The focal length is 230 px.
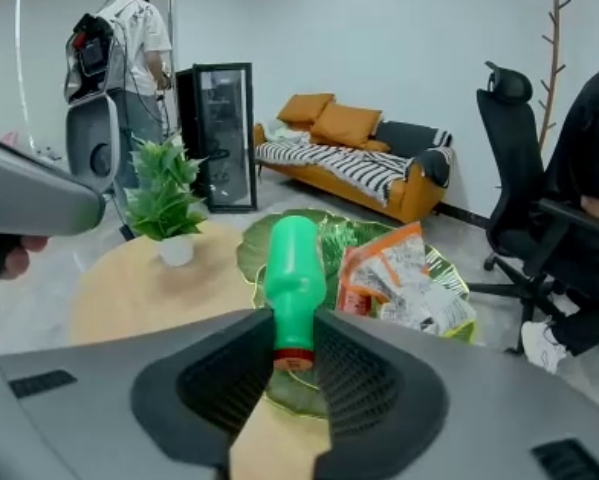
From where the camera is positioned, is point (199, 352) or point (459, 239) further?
point (459, 239)

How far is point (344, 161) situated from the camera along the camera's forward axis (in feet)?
5.097

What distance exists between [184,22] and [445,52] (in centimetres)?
270.9

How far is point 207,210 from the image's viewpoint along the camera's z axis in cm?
174.7

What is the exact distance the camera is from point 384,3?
1.199 meters

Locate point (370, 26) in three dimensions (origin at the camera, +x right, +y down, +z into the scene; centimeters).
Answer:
(61.2, -173.1, 137.9)

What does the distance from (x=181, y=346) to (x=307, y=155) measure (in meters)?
1.793

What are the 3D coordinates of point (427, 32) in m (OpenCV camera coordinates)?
(0.953, -1.452, 1.141)

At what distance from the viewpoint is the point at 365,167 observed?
4.753 feet

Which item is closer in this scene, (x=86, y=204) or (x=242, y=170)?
(x=86, y=204)

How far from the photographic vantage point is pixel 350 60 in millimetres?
1649

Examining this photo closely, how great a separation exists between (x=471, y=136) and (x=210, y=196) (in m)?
1.970

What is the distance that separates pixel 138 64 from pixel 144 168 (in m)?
0.902

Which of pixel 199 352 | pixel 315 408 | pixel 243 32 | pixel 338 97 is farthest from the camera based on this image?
pixel 243 32

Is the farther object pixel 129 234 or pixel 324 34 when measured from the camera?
pixel 324 34

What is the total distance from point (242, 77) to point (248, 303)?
4.479ft

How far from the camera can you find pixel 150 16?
699mm

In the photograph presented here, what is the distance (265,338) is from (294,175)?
1.862 meters

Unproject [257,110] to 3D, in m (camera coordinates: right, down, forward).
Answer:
(-0.546, -1.652, 2.651)

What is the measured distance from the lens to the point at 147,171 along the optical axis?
44.0 centimetres

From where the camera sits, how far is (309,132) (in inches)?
79.01

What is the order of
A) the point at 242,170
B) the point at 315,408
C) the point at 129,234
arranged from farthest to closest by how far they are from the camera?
the point at 242,170 > the point at 129,234 > the point at 315,408

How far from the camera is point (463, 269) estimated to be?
1190 mm
